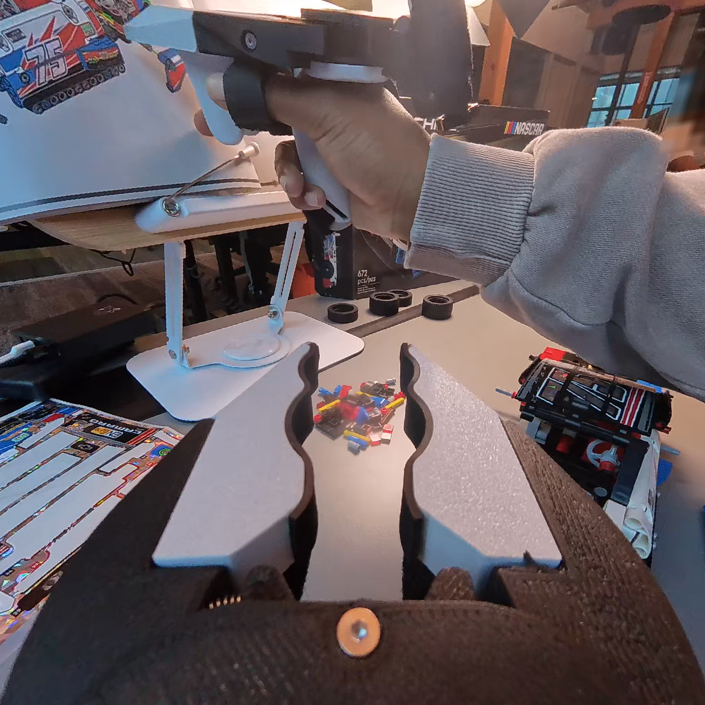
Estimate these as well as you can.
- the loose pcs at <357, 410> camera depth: 31.5 cm.
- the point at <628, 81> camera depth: 518.9 cm.
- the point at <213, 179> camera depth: 27.2 cm.
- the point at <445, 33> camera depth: 18.1 cm.
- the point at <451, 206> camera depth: 20.4 cm.
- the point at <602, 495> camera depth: 18.3 cm.
